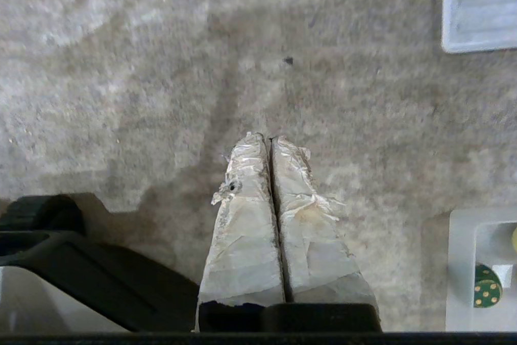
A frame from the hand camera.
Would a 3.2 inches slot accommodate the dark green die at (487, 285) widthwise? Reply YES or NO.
YES.
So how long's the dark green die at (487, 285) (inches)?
2.3
